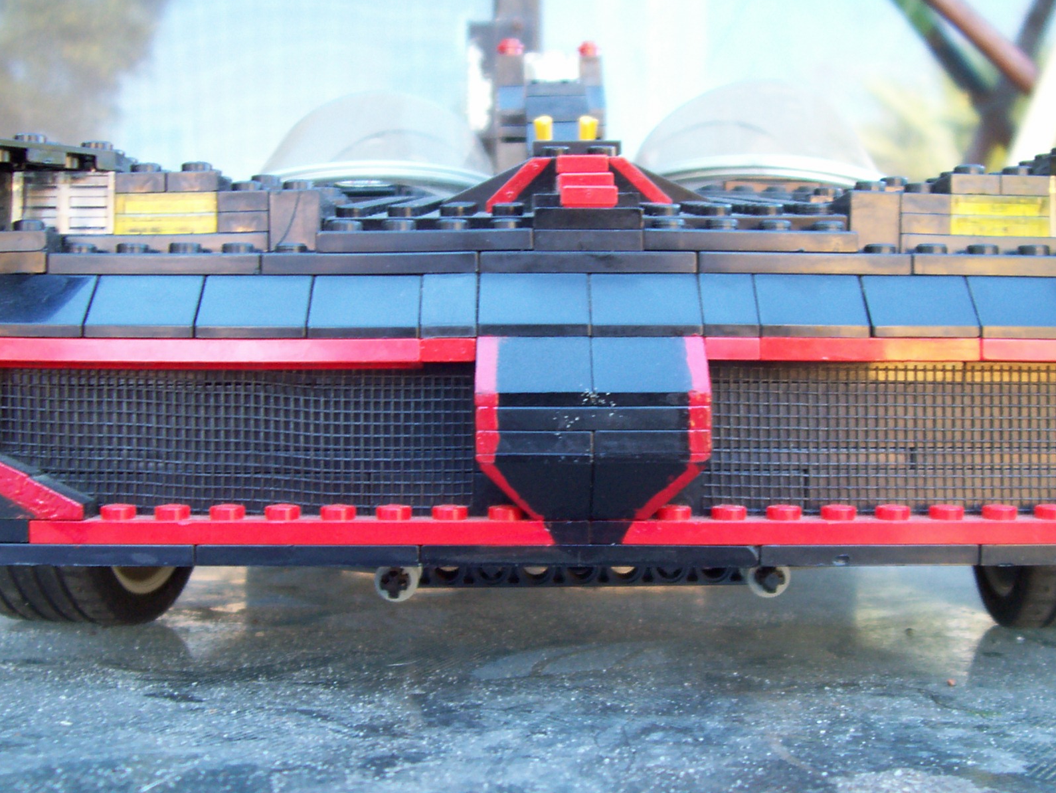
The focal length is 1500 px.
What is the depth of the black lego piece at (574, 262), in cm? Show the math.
Endpoints: (479, 262), (697, 262)
Physical span ~ 3.3 cm
Apparent span = 697 - 479 = 218 px
Distance = focal length * physical span / apparent span = 1500 * 3.3 / 218 = 22.7 cm
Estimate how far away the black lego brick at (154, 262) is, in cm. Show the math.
Endpoints: (47, 262), (260, 265)
Physical span ~ 3.2 cm
Apparent span = sqrt((260 - 47)**2 + (265 - 262)**2) = 213 px
Distance = focal length * physical span / apparent span = 1500 * 3.2 / 213 = 22.5 cm
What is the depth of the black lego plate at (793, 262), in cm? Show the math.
Endpoints: (698, 262), (911, 262)
Physical span ~ 3.2 cm
Apparent span = 911 - 698 = 213 px
Distance = focal length * physical span / apparent span = 1500 * 3.2 / 213 = 22.5 cm
